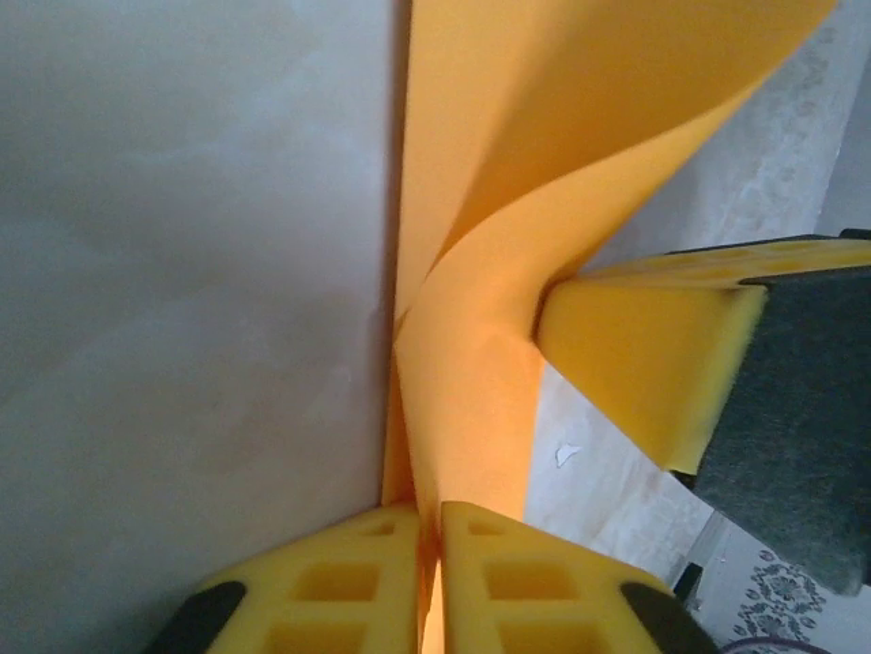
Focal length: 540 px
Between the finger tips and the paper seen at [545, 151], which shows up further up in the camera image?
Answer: The paper seen at [545, 151] is further up in the camera image.
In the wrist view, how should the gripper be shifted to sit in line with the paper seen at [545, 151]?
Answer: Adjust 1.9 centimetres right and 6.0 centimetres up.
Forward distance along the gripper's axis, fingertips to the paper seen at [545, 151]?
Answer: 2.3 centimetres ahead.
